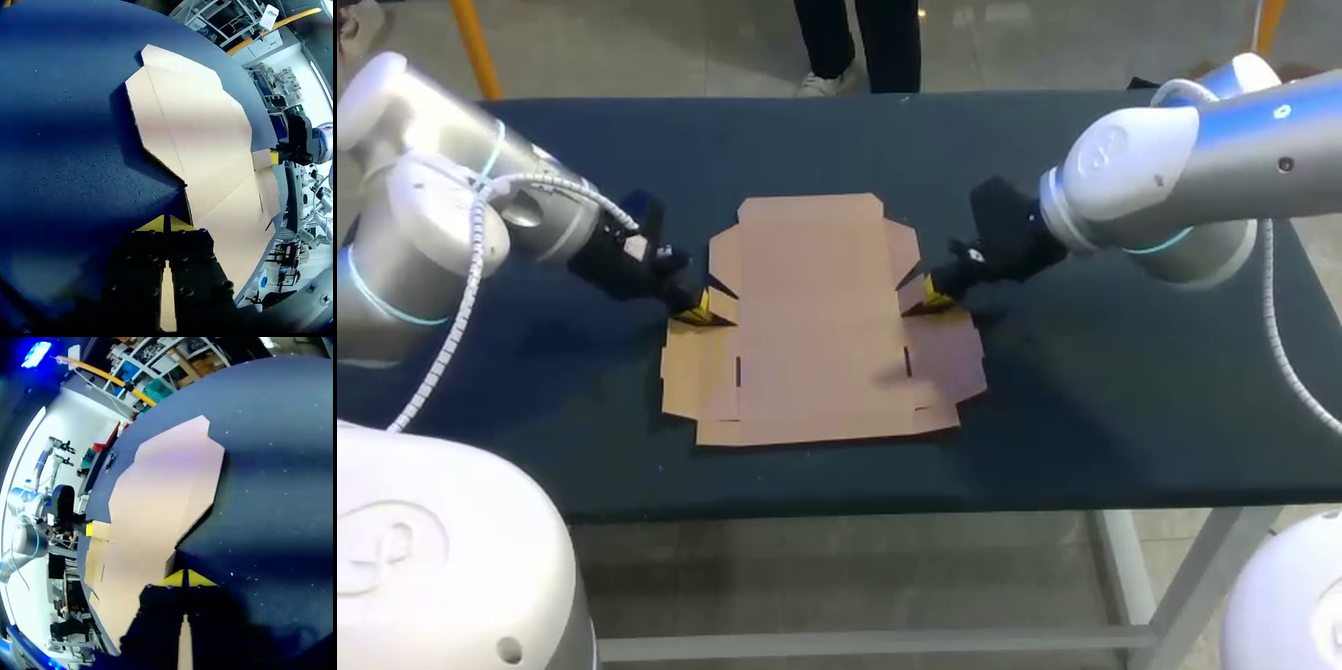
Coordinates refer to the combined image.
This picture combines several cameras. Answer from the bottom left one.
Query: Using depth, how far is pixel column 83, row 564 from the blank located at column 160, row 496? Measure in centimeters. Tell me briefly.
Result: 43.2 cm or so.
Query: which one is more distant pixel column 83, row 564 or the blank located at column 160, row 496
Tell me briefly.
Result: Pixel column 83, row 564 is the farther one.
Query: Could you check which is nearer to the camera, pixel column 276, row 589 or pixel column 254, row 462? Tell me briefly.
Result: Pixel column 276, row 589 is closer to the camera.
Query: What's the depth to pixel column 282, row 530? Measure in centimeters. Tell me briefly.
Result: About 7.2 cm.
